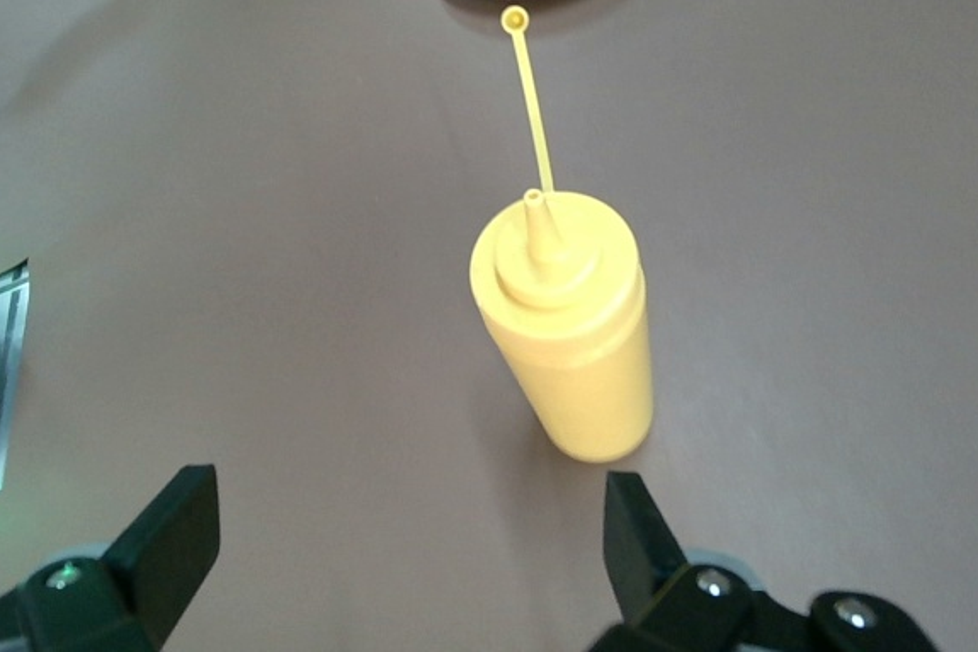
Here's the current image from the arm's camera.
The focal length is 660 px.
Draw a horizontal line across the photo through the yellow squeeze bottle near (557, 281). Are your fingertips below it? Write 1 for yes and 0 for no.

1

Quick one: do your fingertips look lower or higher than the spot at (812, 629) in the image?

higher

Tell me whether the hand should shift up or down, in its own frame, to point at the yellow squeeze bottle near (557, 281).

up

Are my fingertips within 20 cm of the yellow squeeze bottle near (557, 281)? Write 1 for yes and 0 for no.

1

